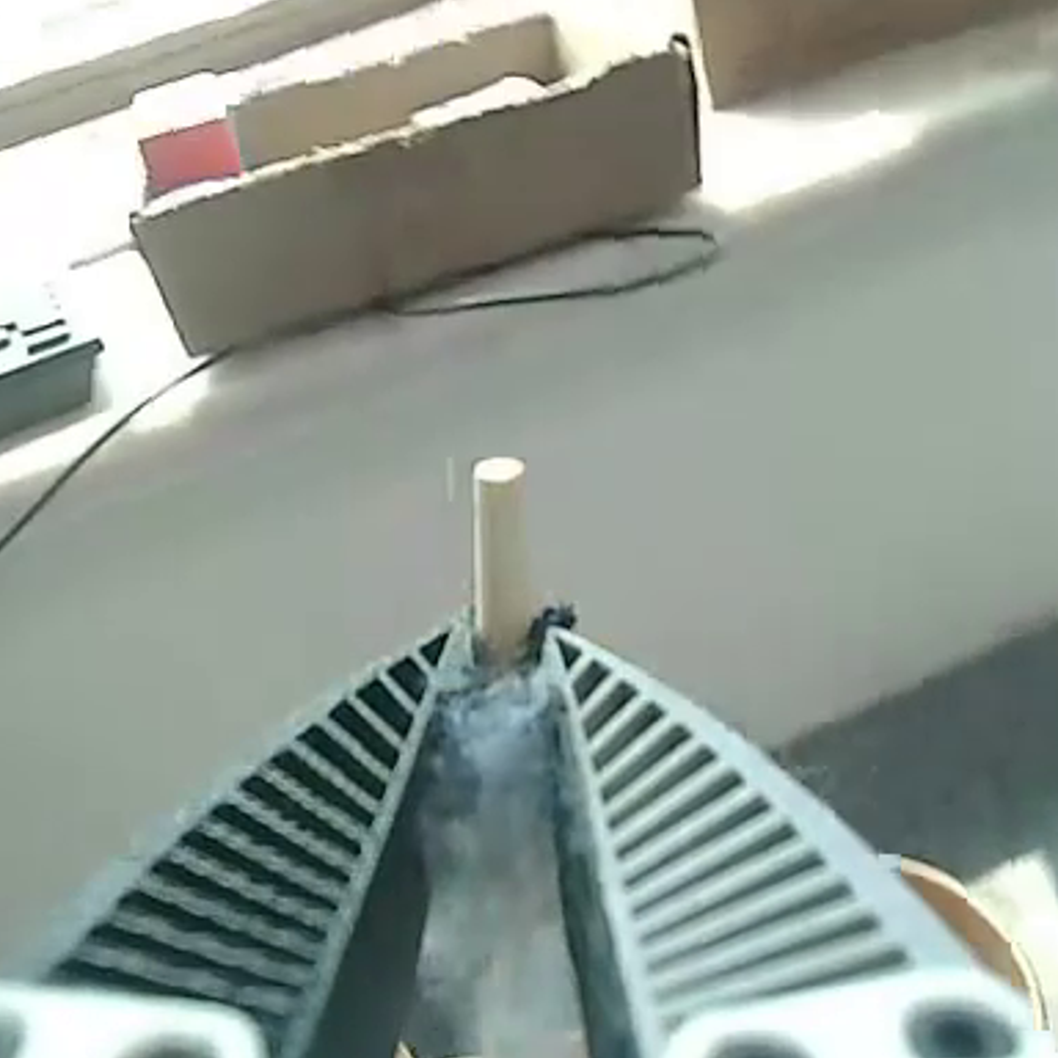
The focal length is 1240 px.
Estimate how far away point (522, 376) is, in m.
0.458
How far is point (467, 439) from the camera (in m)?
0.463
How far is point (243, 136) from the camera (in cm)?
49.6
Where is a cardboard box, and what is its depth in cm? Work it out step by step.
Position in the image: (406, 174)
Opposite edges: (141, 252), (693, 88)
Apparent size = sqrt((693 - 141)^2 + (252 - 88)^2) = 576 px
True size: about 18.5 cm
Distance = focal length * true size / apparent size = 1240 * 18.5 / 576 = 39.8 cm
